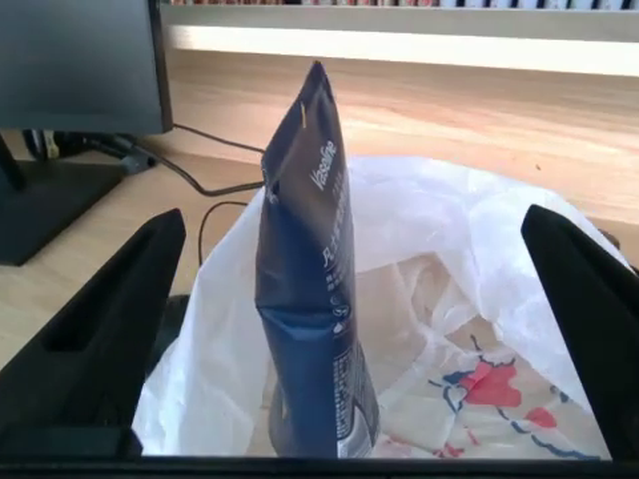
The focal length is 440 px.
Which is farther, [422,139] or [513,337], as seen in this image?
[422,139]

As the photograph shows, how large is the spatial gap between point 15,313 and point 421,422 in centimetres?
31.2

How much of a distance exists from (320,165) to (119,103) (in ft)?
0.939

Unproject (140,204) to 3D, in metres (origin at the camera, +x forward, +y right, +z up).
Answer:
(0.459, -0.189, 0.037)

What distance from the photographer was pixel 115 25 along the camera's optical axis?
1.047ft

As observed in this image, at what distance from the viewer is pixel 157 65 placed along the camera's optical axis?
1.075 ft

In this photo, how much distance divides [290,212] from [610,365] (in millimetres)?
73

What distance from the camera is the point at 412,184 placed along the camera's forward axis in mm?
249

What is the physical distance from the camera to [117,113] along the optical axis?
34.8 centimetres

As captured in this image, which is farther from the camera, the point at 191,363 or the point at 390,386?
the point at 390,386

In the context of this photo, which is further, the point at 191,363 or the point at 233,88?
the point at 233,88

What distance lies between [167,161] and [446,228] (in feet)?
1.249

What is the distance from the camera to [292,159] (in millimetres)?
105

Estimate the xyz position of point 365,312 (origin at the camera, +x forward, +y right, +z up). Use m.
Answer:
(0.279, 0.029, -0.047)

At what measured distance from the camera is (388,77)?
40.0 centimetres

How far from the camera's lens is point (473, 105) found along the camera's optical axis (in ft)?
1.274

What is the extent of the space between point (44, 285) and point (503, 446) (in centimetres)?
36.1

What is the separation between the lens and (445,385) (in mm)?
265

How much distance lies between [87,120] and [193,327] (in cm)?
26.1

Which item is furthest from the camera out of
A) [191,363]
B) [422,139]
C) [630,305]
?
[422,139]

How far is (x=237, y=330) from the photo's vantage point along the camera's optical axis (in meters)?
0.193

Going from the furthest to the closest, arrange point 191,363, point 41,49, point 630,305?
point 41,49, point 191,363, point 630,305

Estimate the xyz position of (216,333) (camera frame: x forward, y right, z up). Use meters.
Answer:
(0.186, -0.044, -0.040)
